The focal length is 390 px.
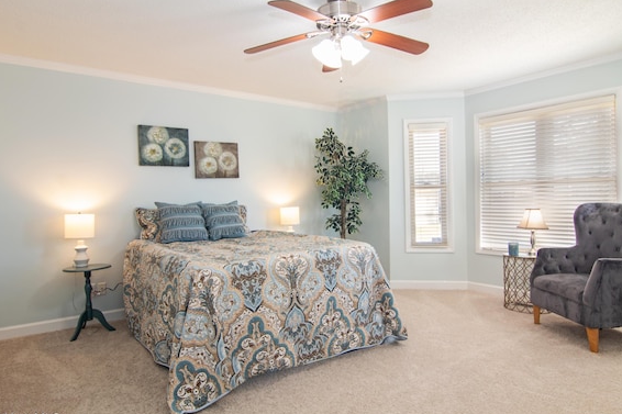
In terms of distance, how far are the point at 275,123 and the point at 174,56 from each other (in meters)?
1.78

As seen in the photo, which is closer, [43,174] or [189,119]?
[43,174]

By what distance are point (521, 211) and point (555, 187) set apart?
0.43 m

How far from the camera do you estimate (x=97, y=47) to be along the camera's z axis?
328 cm

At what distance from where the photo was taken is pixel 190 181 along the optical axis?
4402mm

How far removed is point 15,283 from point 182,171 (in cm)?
183

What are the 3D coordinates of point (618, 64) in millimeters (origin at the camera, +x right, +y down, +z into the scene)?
(2883, -1341, 3655)

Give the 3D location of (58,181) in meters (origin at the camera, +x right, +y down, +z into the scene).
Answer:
(-2.35, -0.24, 3.65)

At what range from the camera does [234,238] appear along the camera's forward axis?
12.9ft

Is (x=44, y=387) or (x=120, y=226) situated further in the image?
(x=120, y=226)

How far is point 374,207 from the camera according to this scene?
525 centimetres

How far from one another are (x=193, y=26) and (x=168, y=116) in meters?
1.55

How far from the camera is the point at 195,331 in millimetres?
2233

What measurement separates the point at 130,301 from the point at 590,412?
3.46 metres

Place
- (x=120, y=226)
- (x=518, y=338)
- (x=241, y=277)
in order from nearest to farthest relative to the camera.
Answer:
(x=241, y=277) → (x=518, y=338) → (x=120, y=226)

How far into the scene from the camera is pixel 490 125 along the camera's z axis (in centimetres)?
462

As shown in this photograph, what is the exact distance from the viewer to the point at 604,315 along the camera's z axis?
2.86 meters

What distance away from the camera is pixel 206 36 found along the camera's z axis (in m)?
3.10

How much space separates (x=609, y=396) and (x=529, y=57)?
2.90 m

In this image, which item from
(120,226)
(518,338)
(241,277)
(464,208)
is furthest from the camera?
(464,208)

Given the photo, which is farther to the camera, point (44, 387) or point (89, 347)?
point (89, 347)

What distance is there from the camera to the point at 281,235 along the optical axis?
4.02m

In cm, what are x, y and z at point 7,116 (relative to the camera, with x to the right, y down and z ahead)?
(-266, -79, 343)
